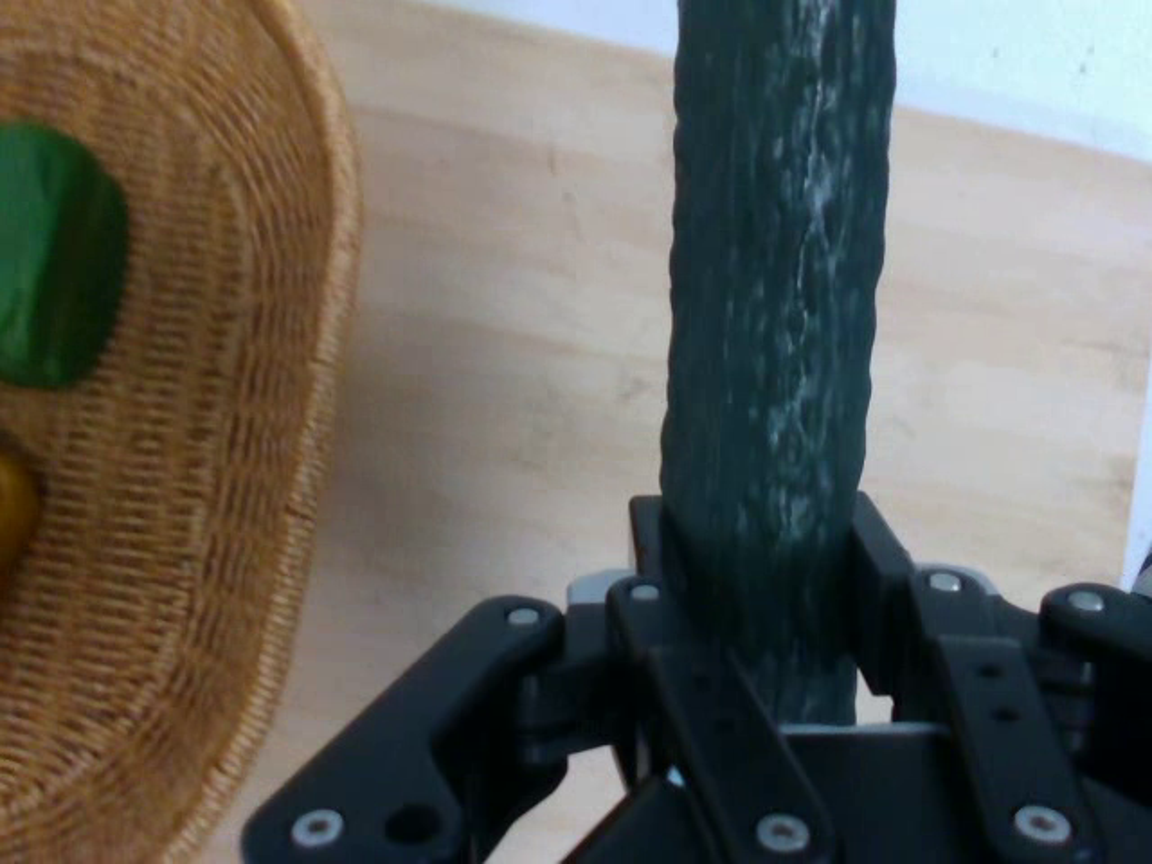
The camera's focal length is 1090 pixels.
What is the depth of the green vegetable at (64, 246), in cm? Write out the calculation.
True span ≈ 8.0 cm
Edge pixels: (64, 135), (64, 386)
Span in pixels = 386 - 135 = 251 px
Depth = focal length × true span / span in pixels = 1090 × 8.0 / 251 = 34.7 cm
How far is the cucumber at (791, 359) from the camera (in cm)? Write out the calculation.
True span ≈ 3.1 cm
Edge pixels: (671, 355), (871, 362)
Span in pixels = √((871 - 671)² + (362 - 355)²) = 200 px
Depth = focal length × true span / span in pixels = 1090 × 3.1 / 200 = 16.9 cm
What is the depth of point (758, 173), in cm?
15.8
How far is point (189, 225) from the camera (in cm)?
38.9
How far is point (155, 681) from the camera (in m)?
0.37
